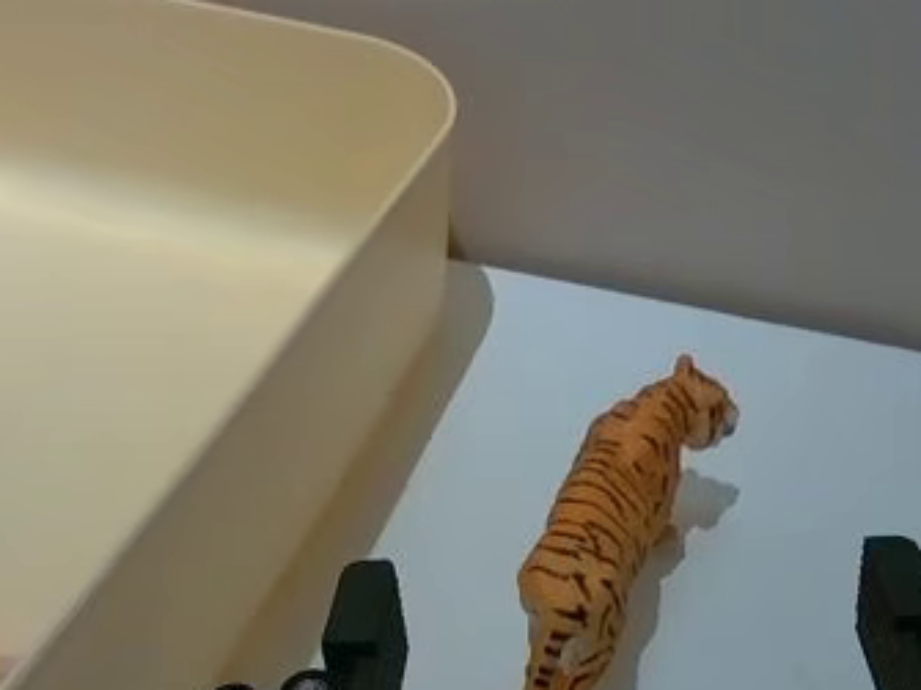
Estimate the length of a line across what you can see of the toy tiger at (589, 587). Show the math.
Actual size: about 2.4 cm
Opposite edges: (527, 558), (626, 605)
Size in the image = sqrt((626 - 527)^2 + (605 - 558)^2) = 110 px
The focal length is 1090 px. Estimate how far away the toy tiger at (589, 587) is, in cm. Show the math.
Depth = focal length * actual size / size in the image = 1090 * 2.4 / 110 = 23.8 cm
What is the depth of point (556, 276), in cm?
39.7
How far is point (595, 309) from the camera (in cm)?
36.5
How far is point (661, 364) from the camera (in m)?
0.349
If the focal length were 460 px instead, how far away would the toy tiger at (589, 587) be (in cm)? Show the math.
Depth = focal length * actual size / size in the image = 460 * 2.4 / 110 = 10.0 cm
